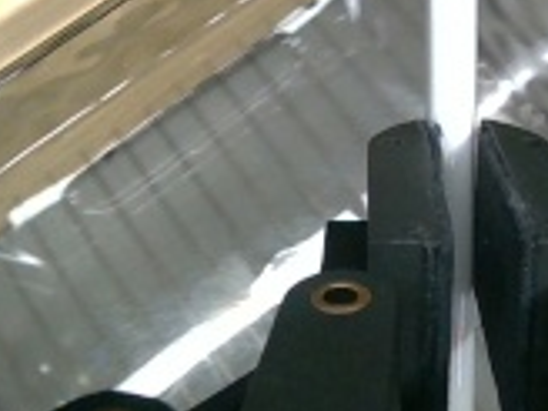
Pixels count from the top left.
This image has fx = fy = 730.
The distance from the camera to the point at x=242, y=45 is 20 centimeters.
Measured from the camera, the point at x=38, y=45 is 18 centimeters away.
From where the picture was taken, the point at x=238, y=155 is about 19 centimeters away.
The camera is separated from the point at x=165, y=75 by 20 centimeters.
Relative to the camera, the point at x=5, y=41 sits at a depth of 17 centimeters.
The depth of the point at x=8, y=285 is 20 centimeters.
